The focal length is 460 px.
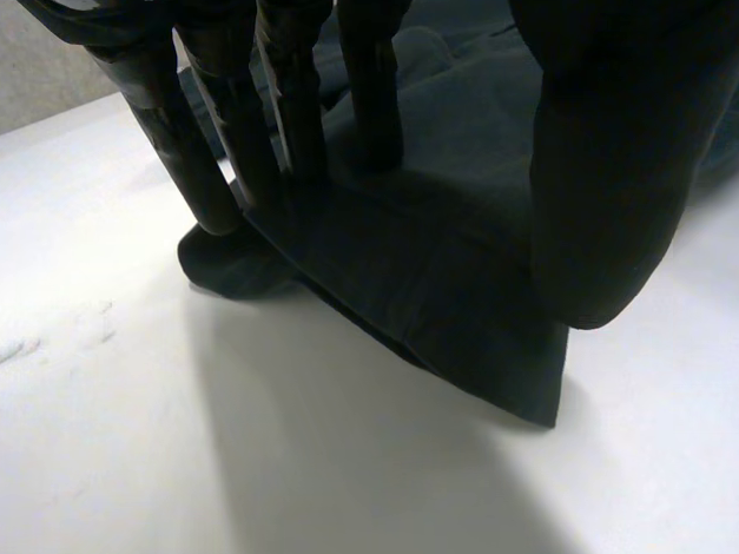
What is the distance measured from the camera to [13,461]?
0.523ft

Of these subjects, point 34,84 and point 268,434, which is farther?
point 34,84

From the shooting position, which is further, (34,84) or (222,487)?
(34,84)

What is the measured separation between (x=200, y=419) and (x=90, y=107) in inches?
24.37

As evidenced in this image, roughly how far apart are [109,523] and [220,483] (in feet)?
0.114

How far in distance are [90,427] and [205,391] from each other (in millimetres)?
43

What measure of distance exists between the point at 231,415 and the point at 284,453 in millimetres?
25

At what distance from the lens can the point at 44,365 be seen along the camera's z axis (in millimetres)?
194

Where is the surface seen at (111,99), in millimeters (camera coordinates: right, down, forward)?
(-346, -238, 620)

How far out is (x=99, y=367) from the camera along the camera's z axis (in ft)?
0.601

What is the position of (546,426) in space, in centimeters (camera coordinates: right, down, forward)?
(5.2, 4.4, 13.4)

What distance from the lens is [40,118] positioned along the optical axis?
2.078ft

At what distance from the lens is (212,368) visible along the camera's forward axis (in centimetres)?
17.0

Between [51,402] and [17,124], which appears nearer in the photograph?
[51,402]

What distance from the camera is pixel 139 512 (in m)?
0.137

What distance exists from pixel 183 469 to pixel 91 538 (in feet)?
0.099

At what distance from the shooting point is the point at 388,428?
0.142m

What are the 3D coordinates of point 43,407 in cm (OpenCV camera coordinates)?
(-12.5, 5.0, 17.5)

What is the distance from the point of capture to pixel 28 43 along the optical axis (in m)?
0.592

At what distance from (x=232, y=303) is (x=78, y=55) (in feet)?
2.041

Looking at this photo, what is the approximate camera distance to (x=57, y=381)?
0.606 feet
